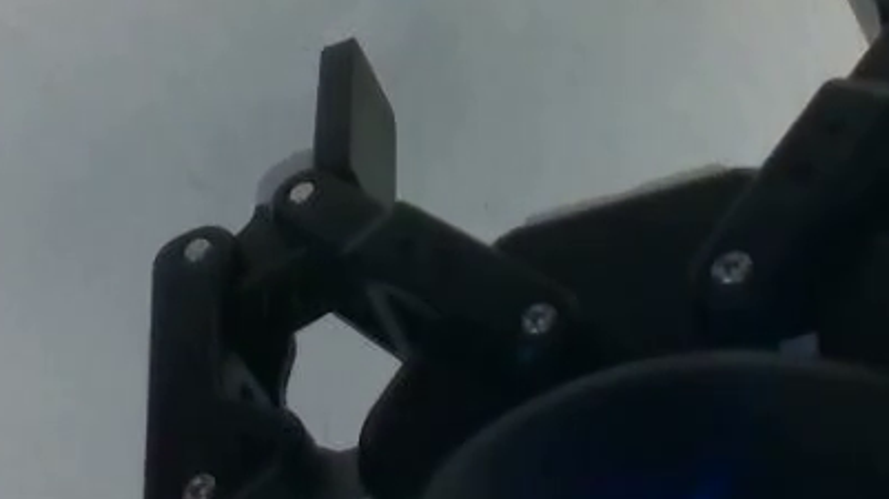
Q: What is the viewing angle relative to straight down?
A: Approximately 45°
